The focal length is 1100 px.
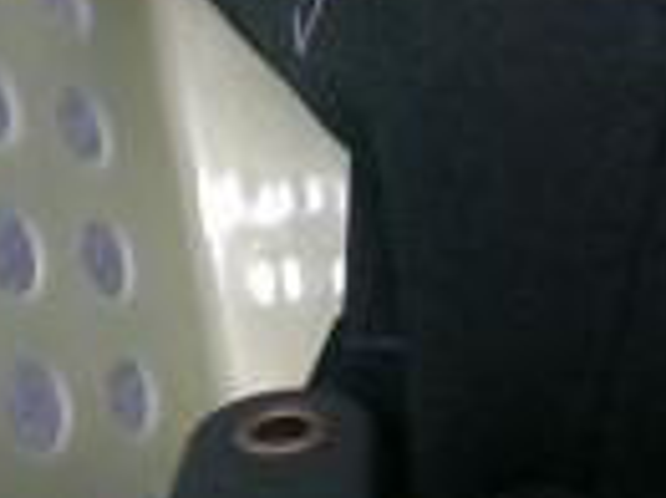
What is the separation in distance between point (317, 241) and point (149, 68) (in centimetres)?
2.9

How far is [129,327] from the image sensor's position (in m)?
0.13

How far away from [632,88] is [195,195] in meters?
0.08

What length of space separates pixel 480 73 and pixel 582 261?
15mm

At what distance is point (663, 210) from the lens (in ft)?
0.23

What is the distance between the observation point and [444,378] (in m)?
0.08

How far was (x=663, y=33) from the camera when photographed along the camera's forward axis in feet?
0.24

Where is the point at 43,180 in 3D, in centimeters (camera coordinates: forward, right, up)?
(12.4, -2.9, 0.7)

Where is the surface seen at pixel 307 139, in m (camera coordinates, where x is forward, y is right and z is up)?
(0.138, -0.002, 0.013)

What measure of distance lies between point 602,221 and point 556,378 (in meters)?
0.01

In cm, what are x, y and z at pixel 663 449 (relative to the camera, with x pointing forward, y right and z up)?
(7.1, 2.2, -1.3)

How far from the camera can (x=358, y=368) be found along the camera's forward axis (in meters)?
0.09

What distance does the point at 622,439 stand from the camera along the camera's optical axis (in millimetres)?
72

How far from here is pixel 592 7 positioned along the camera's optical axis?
0.07 meters

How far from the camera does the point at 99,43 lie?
0.448 ft

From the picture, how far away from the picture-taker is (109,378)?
4.86 inches
